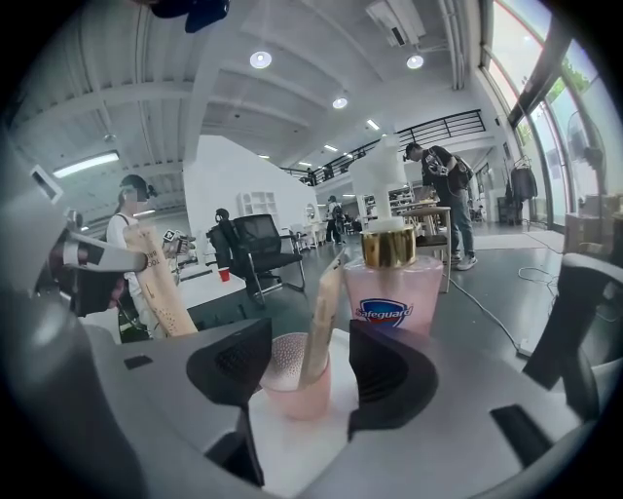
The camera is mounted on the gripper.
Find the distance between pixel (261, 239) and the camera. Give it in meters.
1.703

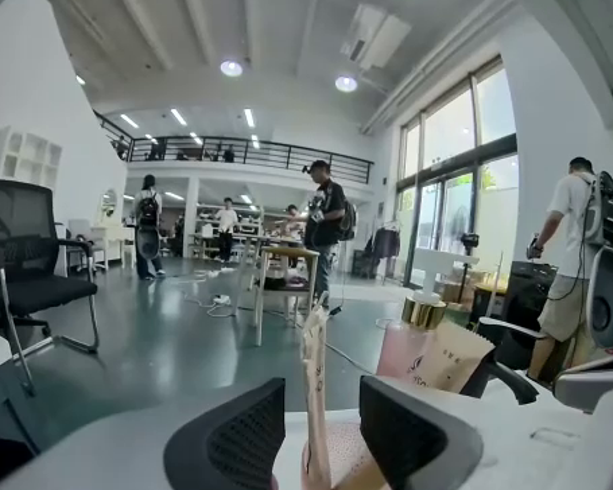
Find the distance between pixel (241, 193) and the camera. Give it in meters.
6.291

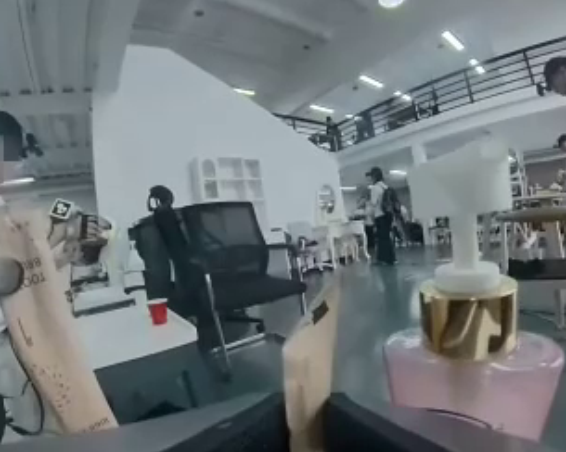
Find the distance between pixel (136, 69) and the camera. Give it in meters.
3.373

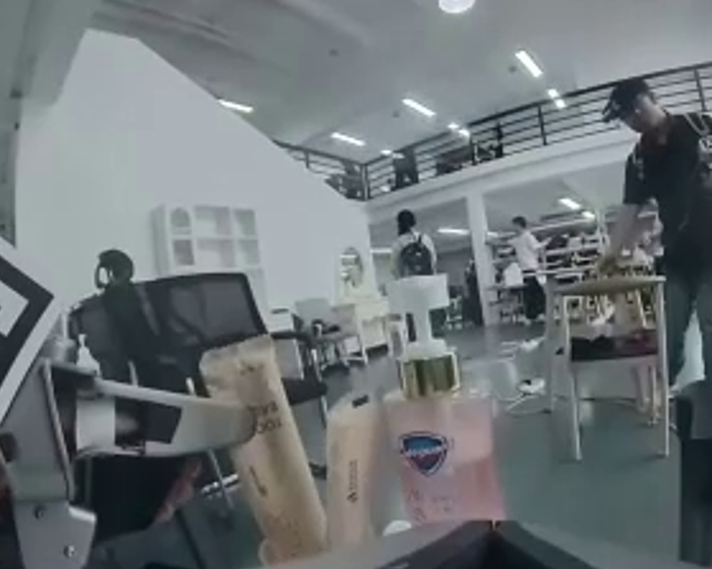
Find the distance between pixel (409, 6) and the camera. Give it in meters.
6.063

